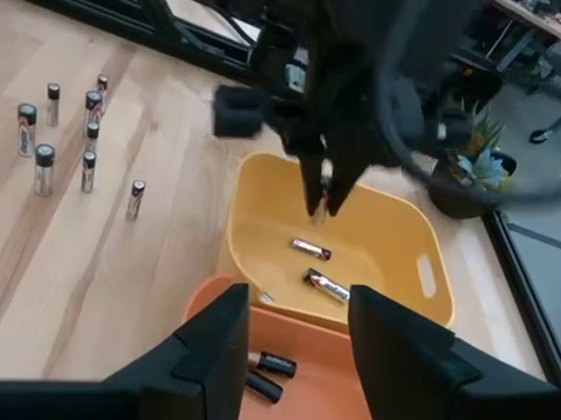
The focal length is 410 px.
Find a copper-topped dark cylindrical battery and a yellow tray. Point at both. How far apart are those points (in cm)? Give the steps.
Copper-topped dark cylindrical battery: at (89, 157), depth: about 33.4 cm
Yellow tray: at (379, 238), depth: about 42.4 cm
Difference in the image plane: about 27.3 cm
Depth difference = 42.4 - 33.4 = 9.0 cm
Total distance = sqrt(difference in the image plane^2 + depth difference^2) = sqrt(27.3^2 + 9.0^2) = 28.7 cm
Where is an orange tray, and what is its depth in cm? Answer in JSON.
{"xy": [318, 419], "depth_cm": 31.2}
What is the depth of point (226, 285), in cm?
27.8
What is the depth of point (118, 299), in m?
0.313
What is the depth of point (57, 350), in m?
0.274
